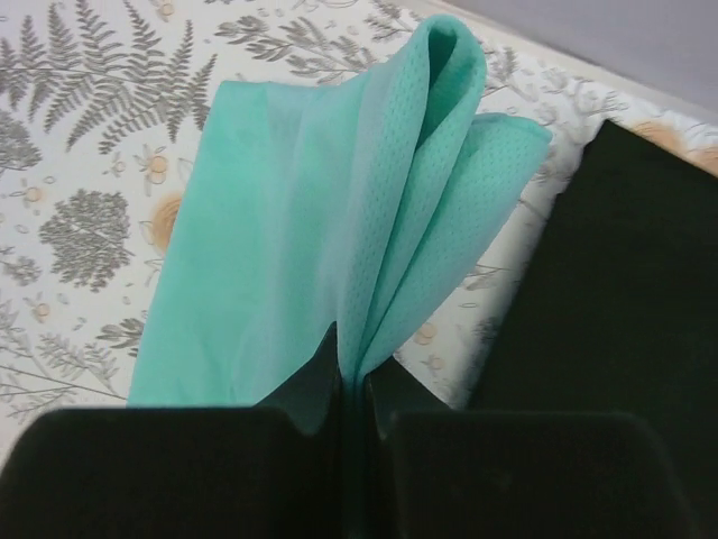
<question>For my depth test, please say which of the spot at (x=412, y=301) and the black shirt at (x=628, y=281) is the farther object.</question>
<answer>Probably the black shirt at (x=628, y=281).</answer>
